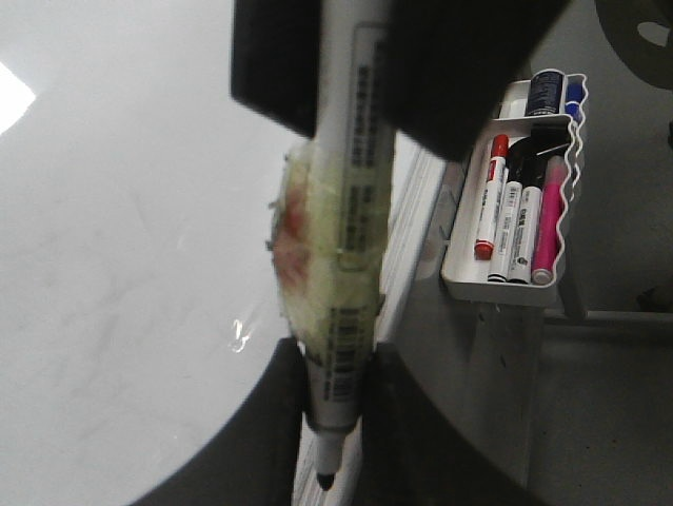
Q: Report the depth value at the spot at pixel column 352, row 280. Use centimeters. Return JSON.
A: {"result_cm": 10.0}
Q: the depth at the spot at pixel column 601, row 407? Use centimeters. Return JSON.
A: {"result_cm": 103.4}
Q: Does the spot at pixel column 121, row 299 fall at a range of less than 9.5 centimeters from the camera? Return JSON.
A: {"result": false}
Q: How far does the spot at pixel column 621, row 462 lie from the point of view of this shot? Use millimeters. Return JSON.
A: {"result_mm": 967}
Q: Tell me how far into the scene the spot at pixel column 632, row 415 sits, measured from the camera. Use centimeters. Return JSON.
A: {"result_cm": 100.3}
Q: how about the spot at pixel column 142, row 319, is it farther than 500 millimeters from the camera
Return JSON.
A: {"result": false}
